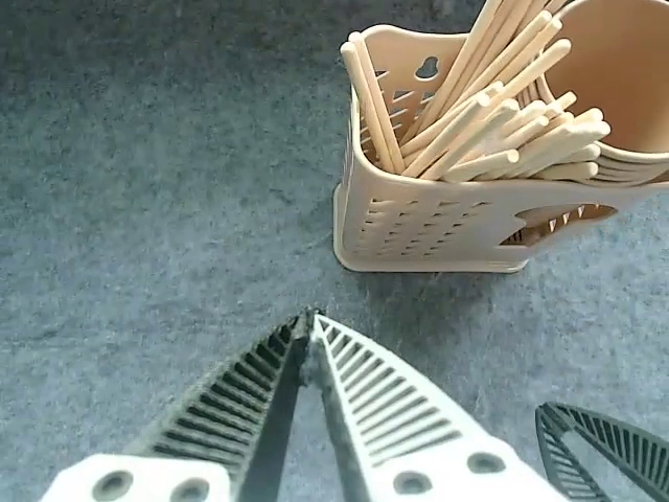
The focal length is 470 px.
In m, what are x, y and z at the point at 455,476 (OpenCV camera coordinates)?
(0.019, 0.035, 0.073)

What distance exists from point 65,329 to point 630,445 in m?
0.33

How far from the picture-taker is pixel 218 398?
3.73 inches

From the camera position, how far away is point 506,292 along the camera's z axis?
1.121 feet

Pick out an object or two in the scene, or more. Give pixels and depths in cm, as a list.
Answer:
- chopsticks (470, 116): 16.5 cm
- basket (439, 224): 24.7 cm
- cups (617, 85): 21.9 cm

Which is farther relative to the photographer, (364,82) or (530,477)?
(364,82)

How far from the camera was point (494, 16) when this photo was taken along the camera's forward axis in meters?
0.19

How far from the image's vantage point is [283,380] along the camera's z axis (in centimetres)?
10.7

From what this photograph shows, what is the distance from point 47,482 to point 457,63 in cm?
33.3

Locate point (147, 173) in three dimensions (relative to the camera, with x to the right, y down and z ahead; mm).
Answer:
(-140, -57, 354)

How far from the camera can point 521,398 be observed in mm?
320

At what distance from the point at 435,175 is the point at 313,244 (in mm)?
166

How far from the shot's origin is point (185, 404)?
0.09 meters

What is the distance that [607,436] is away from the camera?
0.21m

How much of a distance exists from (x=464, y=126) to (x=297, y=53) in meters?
0.26

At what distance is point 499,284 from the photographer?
0.34 metres

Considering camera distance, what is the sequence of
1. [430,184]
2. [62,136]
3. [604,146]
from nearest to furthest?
[604,146] → [430,184] → [62,136]

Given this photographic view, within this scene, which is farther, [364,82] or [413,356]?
[413,356]
